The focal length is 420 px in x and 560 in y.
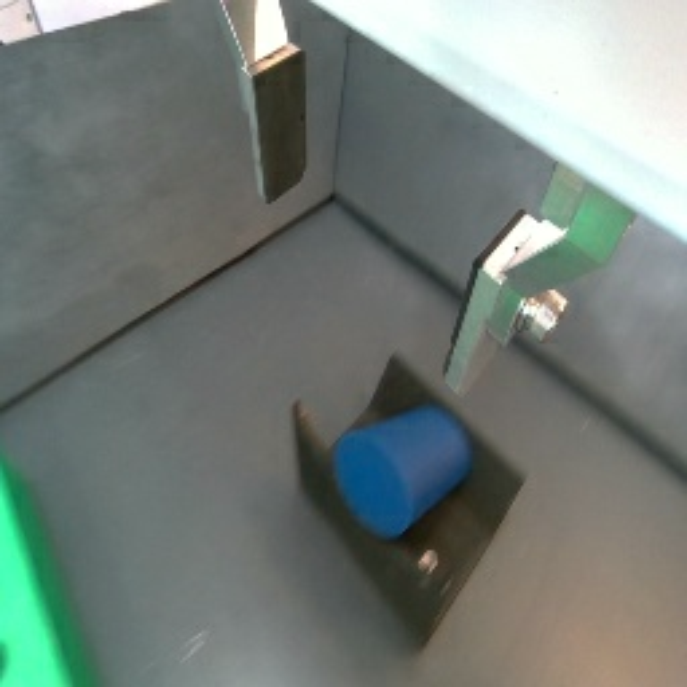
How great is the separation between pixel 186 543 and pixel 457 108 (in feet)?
1.335

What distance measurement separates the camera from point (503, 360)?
0.389 m

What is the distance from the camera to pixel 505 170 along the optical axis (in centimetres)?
41.5

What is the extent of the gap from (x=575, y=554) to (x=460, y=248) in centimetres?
23.5

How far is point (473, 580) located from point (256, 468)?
16.9 cm

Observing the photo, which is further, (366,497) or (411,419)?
(411,419)

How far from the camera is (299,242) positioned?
0.483m

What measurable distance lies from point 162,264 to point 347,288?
187mm

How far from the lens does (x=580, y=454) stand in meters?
0.336

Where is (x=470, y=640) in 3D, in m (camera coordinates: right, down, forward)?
(0.086, 0.139, 0.263)

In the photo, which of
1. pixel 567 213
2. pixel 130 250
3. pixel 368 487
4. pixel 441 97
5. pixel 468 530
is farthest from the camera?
pixel 441 97

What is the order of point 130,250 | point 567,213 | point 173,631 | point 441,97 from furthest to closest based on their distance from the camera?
point 441,97 > point 130,250 > point 173,631 > point 567,213

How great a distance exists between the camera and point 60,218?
0.375 m

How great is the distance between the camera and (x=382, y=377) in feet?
1.133

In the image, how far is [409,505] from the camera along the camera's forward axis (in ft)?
0.723

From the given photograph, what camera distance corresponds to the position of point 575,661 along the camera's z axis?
0.256 metres

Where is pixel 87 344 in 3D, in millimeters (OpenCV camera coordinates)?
(-228, -1, 384)

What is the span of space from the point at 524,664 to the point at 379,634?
8.9 cm

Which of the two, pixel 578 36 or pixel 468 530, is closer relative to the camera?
pixel 578 36

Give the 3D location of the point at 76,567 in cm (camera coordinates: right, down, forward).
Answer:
(-17.8, 11.4, 28.6)

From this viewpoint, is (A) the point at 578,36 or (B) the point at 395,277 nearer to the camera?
(A) the point at 578,36

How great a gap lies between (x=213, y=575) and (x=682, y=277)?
39.8cm

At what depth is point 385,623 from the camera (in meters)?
0.269
